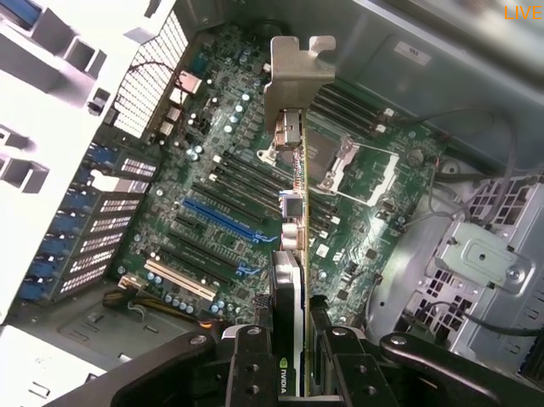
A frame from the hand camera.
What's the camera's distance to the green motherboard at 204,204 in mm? 383 millimeters
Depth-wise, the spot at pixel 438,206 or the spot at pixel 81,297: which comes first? the spot at pixel 81,297
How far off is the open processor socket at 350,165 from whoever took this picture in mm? 383 millimeters
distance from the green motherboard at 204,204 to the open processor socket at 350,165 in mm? 172 millimeters
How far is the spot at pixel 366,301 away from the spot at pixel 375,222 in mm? 93 millimeters
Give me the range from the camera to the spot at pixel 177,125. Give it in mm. 368 millimeters
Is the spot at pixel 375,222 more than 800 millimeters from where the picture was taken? no
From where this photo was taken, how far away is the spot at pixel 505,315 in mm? 318 millimeters
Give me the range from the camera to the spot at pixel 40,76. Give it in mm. 368 millimeters
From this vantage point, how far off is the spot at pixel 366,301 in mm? 391 millimeters
